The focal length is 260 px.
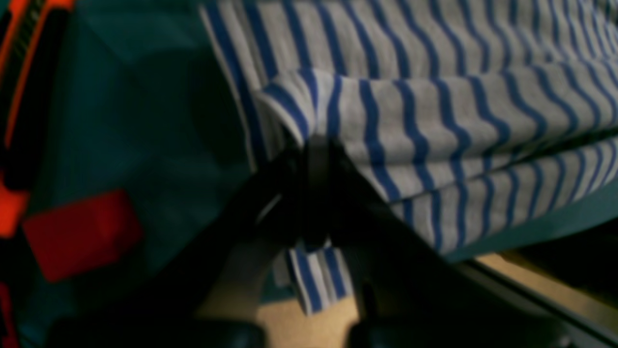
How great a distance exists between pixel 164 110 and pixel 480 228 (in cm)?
20.3

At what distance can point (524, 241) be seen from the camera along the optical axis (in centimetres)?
20.1

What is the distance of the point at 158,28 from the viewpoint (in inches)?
5.40

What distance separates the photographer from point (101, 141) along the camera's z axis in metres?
0.140

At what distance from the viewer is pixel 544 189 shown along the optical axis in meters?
0.166

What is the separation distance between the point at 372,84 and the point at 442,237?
0.101 metres

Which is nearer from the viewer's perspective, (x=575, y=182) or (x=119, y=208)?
(x=119, y=208)

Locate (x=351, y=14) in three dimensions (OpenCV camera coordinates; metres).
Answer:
(0.022, -0.082, 0.135)

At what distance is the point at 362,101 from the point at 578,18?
0.171 metres

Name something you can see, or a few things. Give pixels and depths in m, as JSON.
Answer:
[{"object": "T-shirt", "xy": [434, 121], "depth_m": 0.146}]

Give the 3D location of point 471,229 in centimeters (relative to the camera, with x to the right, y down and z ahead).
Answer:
(10.4, 3.6, 16.5)

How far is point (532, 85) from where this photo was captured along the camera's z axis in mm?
155

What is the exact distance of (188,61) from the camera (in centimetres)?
14.2

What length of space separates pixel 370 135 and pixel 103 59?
14.2cm

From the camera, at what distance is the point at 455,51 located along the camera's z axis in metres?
0.147

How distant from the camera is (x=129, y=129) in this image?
0.142 metres
